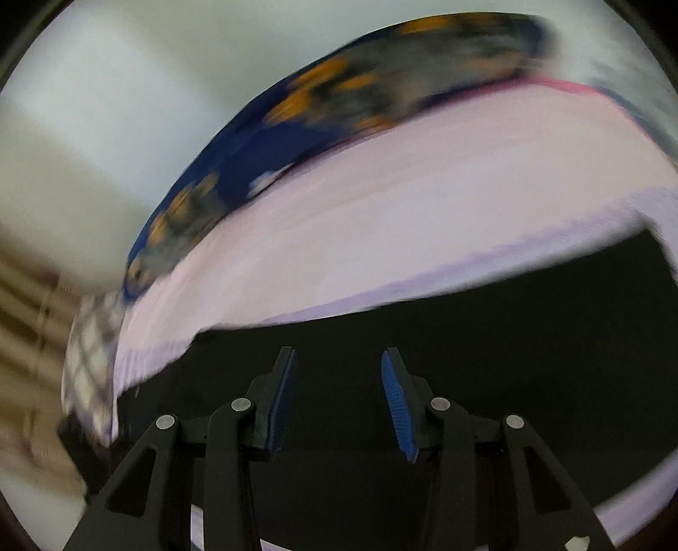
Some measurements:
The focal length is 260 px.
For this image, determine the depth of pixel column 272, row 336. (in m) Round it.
0.28 m
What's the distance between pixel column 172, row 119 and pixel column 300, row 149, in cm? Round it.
31 cm
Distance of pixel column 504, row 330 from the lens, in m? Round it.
0.16 m
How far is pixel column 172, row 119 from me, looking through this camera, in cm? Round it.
36 cm
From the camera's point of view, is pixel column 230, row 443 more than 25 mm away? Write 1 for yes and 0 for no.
1
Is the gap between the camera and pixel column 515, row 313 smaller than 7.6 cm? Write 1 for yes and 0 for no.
0
